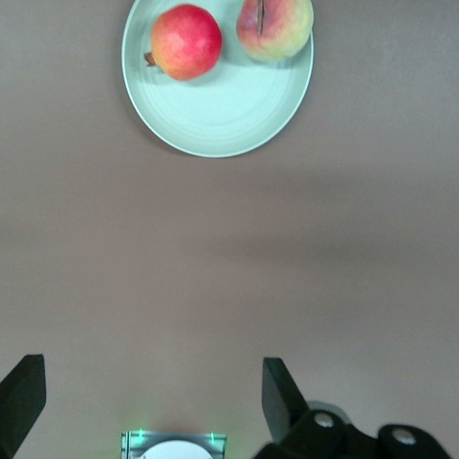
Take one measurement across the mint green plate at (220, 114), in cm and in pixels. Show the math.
True size ≈ 22.4 cm
Opposite edges: (124, 78), (309, 78)
Size in the image = 309 - 124 = 185 px
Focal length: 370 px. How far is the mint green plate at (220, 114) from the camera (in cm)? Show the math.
Distance = focal length * true size / size in the image = 370 * 22.4 / 185 = 44.8 cm
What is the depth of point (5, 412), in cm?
11.6
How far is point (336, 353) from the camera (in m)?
0.594
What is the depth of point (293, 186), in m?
0.507
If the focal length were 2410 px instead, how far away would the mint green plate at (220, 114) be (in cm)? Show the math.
Distance = focal length * true size / size in the image = 2410 * 22.4 / 185 = 291.8 cm
